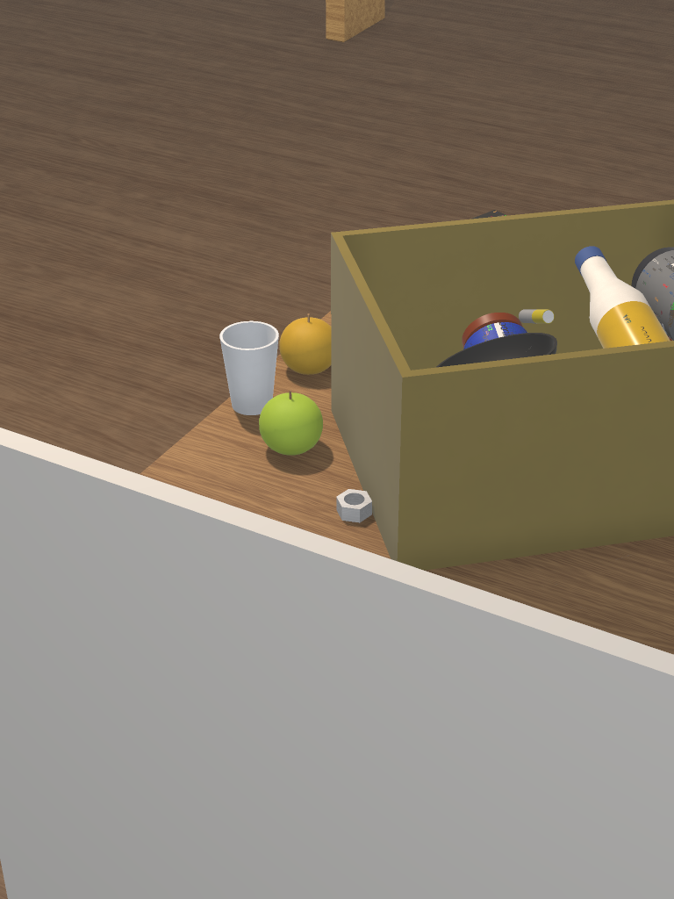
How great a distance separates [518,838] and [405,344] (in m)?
0.647

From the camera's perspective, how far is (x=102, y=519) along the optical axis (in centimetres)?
118.0

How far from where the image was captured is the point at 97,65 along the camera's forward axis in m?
4.420

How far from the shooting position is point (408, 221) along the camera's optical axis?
11.505 ft

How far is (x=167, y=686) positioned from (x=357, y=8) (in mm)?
3714

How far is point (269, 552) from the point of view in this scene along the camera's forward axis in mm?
1102

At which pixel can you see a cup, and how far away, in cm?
(250, 364), 160.4 cm

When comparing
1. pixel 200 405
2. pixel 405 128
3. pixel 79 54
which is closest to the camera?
pixel 200 405

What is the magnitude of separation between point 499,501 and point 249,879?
416 mm

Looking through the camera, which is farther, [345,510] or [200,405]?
[200,405]

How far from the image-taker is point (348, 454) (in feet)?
5.198

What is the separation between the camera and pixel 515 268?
1594mm

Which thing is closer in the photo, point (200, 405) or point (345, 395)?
point (345, 395)

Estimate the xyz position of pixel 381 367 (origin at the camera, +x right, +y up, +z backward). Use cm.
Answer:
(4.1, 7.6, -137.1)

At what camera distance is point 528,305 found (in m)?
1.624

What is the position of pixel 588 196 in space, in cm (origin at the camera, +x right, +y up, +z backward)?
(62.0, 62.4, -362.7)

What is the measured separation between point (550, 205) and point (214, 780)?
254.0 centimetres

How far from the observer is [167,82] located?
4.300 meters
